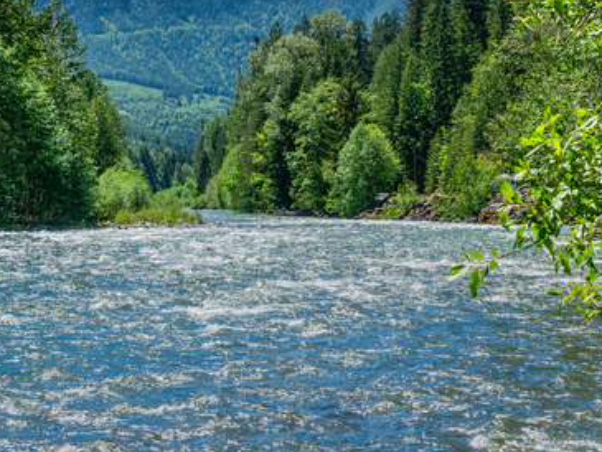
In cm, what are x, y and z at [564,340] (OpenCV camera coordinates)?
(432, 190, 1428)

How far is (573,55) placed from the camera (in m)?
25.3

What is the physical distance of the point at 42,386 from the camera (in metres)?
11.1

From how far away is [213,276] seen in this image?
23005mm

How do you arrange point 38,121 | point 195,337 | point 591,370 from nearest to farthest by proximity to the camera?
point 591,370, point 195,337, point 38,121

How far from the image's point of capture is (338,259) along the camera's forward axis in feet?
92.7

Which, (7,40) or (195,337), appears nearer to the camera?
(195,337)

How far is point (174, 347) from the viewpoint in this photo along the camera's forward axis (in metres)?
13.6

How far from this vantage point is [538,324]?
52.0 ft

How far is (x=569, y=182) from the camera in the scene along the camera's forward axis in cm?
445

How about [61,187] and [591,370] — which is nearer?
[591,370]

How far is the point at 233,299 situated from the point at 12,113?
4304cm

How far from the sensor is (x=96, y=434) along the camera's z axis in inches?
363

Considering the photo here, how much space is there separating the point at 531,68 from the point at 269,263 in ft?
70.8

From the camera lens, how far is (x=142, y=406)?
10.3m

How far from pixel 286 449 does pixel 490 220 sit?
50.2 meters

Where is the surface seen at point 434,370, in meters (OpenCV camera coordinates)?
(1.89, 2.06, 12.32)

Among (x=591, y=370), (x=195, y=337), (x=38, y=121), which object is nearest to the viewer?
(x=591, y=370)

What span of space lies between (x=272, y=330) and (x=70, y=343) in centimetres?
344

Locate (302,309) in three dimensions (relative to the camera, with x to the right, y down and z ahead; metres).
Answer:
(0.03, 1.69, 17.51)

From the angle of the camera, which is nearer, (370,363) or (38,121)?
(370,363)

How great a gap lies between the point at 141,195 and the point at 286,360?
192ft

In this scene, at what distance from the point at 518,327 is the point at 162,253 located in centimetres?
1741
